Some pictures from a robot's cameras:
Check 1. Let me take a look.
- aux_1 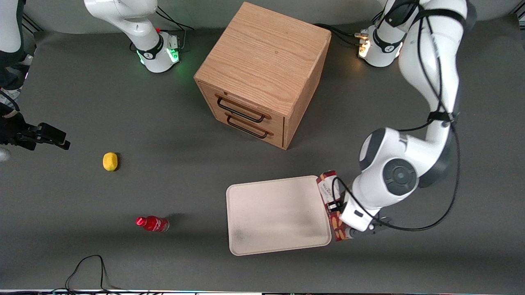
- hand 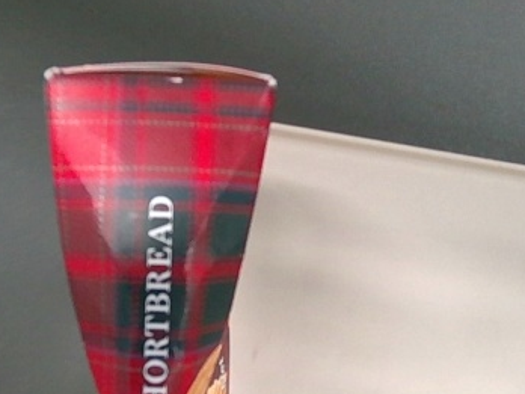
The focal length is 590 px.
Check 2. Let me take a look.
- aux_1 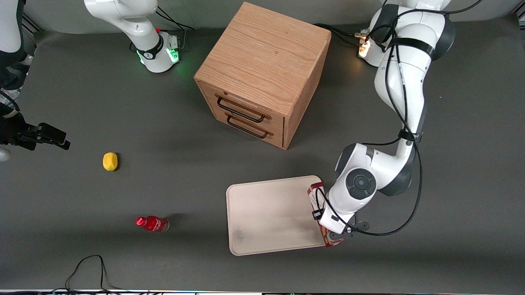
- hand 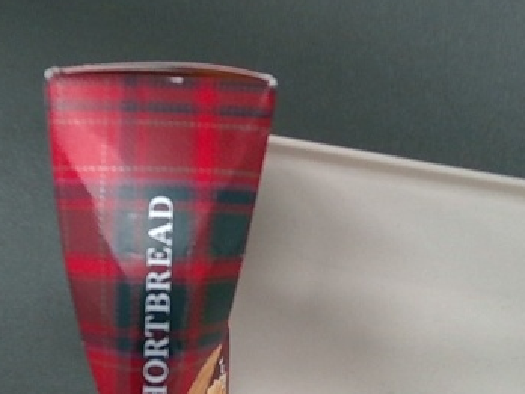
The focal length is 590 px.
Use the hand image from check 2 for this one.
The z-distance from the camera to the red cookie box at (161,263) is 9.4 cm.
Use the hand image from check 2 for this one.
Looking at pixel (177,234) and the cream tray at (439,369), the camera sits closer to pixel (177,234).
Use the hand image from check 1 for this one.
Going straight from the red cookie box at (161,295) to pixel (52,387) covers 25.6 cm.
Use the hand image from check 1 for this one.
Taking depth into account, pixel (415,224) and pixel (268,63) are 12.6 cm apart.
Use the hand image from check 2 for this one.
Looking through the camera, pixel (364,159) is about 24.8 cm away.
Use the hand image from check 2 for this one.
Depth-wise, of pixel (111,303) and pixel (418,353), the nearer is pixel (111,303).
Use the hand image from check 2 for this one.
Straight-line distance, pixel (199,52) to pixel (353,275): 11.1 cm.
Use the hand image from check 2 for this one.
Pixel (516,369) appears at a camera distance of 25.8 cm.
